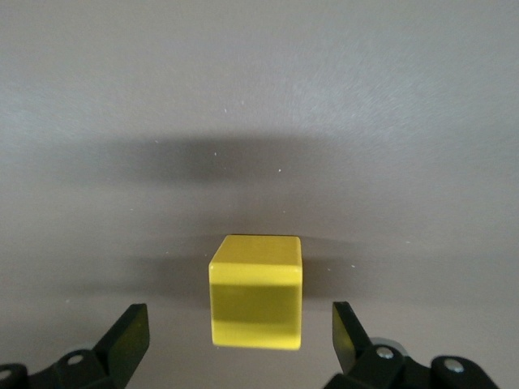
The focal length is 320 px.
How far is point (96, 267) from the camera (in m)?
0.23
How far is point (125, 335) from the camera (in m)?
0.12
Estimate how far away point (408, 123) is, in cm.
19.5
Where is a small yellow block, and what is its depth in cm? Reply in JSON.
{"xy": [255, 269], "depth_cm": 17.5}
